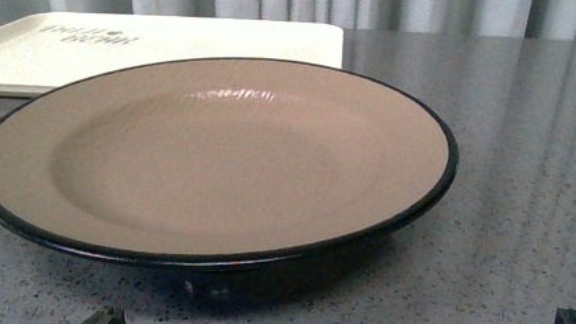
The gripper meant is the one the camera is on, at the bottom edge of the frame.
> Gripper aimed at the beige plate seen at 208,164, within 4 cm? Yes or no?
no
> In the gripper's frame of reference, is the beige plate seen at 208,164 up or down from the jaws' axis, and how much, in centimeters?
down 5.7
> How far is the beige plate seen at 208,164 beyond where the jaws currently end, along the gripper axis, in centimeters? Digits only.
18.7
